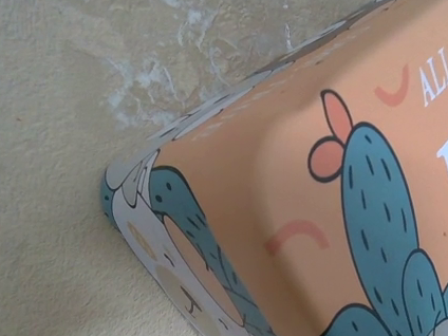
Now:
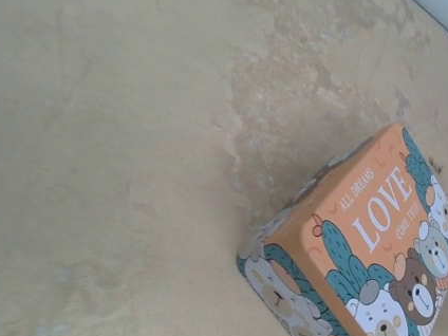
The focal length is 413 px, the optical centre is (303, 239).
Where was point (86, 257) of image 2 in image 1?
out of view
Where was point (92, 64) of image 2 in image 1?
out of view
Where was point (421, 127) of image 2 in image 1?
out of view
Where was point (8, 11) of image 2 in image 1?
out of view
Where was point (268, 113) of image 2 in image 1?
out of view
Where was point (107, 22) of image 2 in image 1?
out of view
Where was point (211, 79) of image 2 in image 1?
out of view
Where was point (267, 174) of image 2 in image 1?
out of view
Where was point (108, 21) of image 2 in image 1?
out of view
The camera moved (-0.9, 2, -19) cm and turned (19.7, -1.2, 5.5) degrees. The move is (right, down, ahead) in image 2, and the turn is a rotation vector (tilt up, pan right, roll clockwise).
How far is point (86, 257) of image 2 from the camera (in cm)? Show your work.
Same point in image 1: out of view, so can't triangulate
Estimated depth ~ 22.7 cm
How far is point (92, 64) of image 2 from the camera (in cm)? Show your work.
Same point in image 1: out of view, so can't triangulate
Estimated depth ~ 25.5 cm
